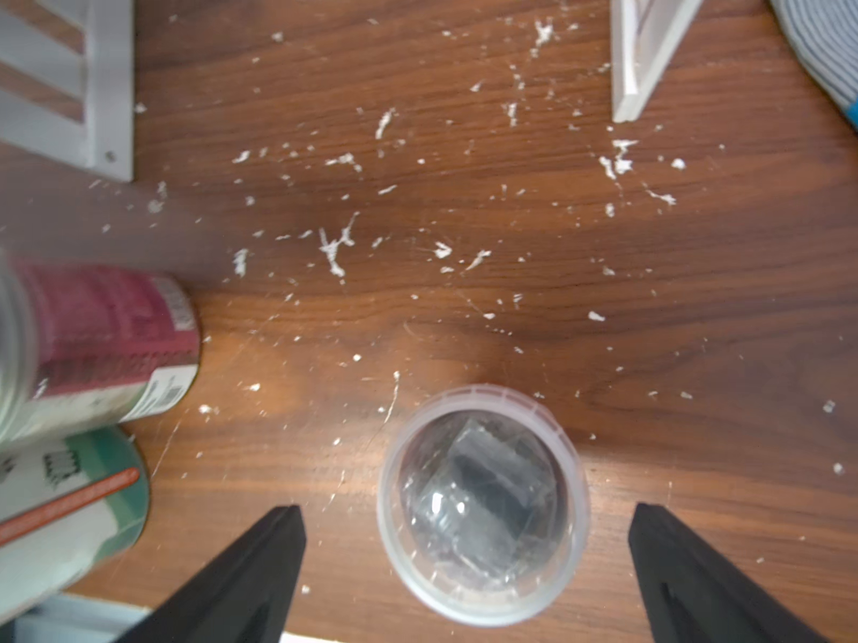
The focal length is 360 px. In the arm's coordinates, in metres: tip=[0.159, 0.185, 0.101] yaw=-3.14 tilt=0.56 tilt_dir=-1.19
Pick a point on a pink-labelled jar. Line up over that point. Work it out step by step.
Pink-labelled jar: pixel (58, 349)
Spot straight below the gripper: (506, 442)
Error right in the image ≈ -0.178 m
Error up in the image ≈ 0.043 m
Image right, in the arm's axes = (cos(yaw), sin(yaw)) = (cos(-3.14), sin(-3.14)) = (-1.000, -0.002)
Image up, in the arm's axes = (-sin(yaw), cos(yaw)) = (0.002, -1.000)
Move = error right * image right + error up * image up = -0.178 * (-1.000, -0.002) + 0.043 * (0.002, -1.000) = (0.178, -0.043) m
Target = tip + move = (0.159, 0.185) + (0.178, -0.043) = (0.337, 0.142) m
Distance to move = sqrt(0.178^2 + (-0.043)^2) = 0.183 m
Lined up before the move (within 0.02 m)? 0.183 >= 0.02, so no
